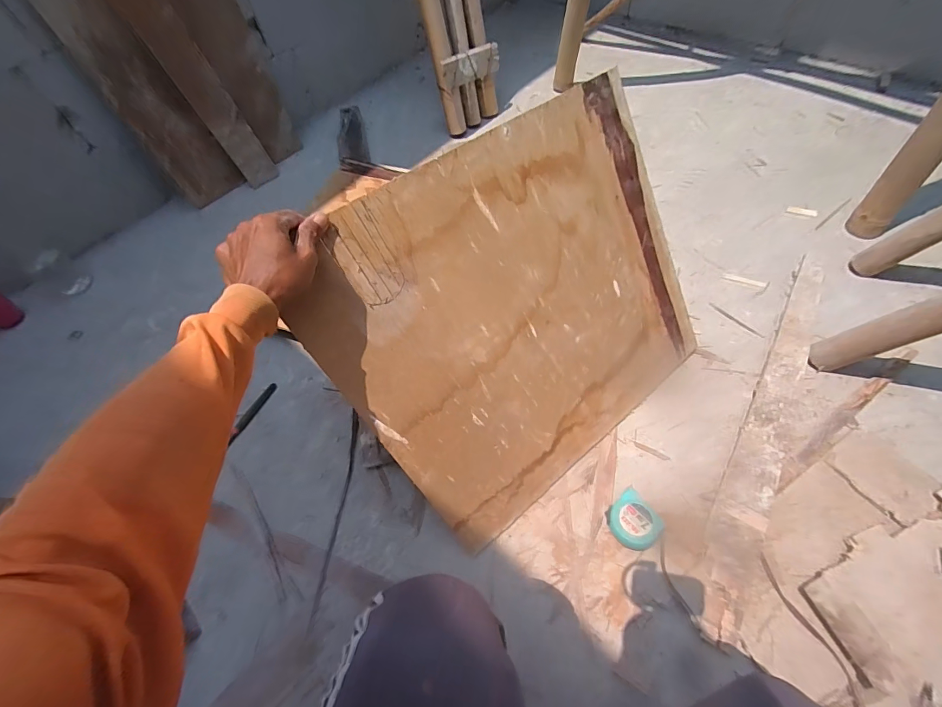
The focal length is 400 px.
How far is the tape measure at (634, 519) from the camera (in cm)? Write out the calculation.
Edges: (614, 501), (654, 544)
Physical span ≈ 9.4 cm
Span in pixels = √((654 - 614)² + (544 - 501)²) = 59 px
Distance from the camera = focal length · physical span / span in pixels = 400 · 9.4 / 59 = 63.7 cm
